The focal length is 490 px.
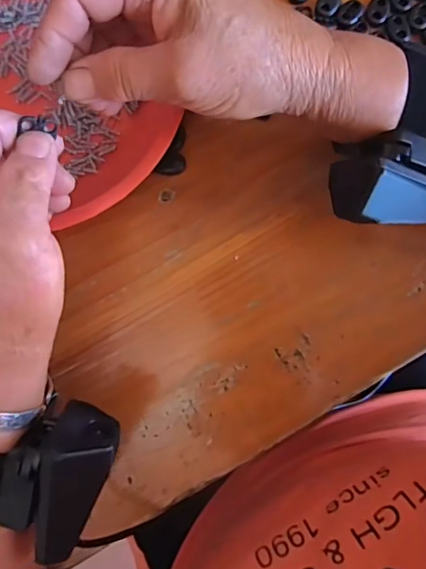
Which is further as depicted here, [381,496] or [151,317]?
[151,317]

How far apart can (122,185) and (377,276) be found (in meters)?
0.166

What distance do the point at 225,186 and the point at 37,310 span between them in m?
0.148

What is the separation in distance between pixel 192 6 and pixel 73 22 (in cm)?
5.1

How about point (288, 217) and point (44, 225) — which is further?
point (288, 217)

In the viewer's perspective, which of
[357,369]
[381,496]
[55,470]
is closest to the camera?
[55,470]

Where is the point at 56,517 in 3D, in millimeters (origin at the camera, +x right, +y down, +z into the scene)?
(-68, 100, 236)

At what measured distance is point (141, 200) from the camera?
31.2 cm

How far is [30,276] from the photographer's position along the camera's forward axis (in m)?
0.202

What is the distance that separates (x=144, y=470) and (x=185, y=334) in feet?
0.265

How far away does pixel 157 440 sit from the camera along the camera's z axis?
309 mm

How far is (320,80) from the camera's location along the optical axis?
0.206m

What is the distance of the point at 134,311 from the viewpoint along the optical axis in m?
0.310

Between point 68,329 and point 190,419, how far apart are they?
0.090 m

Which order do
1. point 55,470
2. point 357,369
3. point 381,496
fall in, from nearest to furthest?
point 55,470 < point 381,496 < point 357,369

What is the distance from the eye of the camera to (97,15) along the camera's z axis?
19.5 cm

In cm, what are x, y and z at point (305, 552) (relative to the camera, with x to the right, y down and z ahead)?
(4.5, 12.7, 26.2)

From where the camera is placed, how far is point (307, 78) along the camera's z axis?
0.204 m

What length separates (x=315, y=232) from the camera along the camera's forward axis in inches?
12.05

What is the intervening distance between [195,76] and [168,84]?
0.012m

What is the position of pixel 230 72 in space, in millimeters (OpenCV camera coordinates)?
(7, -88, 194)

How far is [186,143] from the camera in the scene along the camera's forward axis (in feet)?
1.022

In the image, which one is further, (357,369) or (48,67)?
(357,369)
